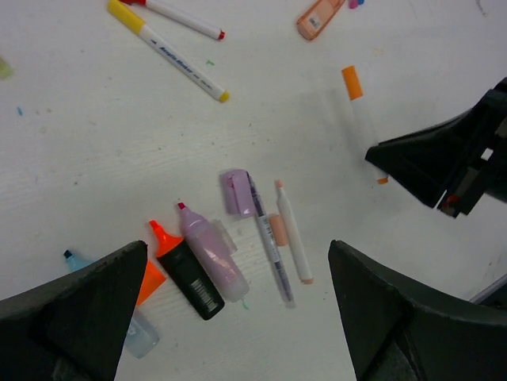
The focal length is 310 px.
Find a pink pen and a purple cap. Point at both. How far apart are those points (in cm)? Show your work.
Pink pen: at (208, 246), depth: about 27.0 cm
Purple cap: at (234, 182), depth: about 28.0 cm
Offset in the image plane: about 6.0 cm
Depth offset = 28.0 - 27.0 = 1.0 cm
Straight-line distance = sqrt(offset in the image plane^2 + depth offset^2) = sqrt(6.0^2 + 1.0^2) = 6.1 cm
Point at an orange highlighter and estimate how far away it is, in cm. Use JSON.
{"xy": [321, 12], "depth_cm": 33.6}
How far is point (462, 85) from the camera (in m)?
0.467
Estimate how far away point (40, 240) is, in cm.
22.8
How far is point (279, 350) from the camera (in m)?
0.312
